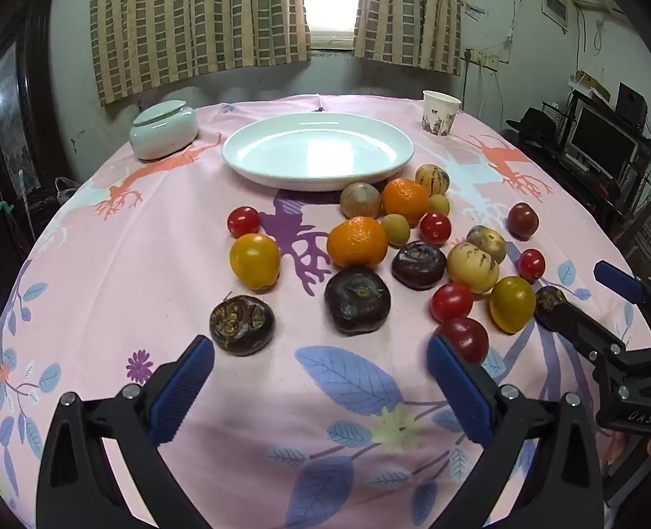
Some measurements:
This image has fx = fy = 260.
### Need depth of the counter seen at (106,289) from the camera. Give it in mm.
About 182 mm

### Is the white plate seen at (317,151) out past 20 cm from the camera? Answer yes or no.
Yes

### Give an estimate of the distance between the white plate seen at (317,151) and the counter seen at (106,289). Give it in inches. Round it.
About 12 in

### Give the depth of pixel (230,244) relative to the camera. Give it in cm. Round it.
About 22 cm

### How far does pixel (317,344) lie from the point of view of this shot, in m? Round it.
About 0.17 m

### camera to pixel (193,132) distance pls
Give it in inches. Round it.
About 16 in

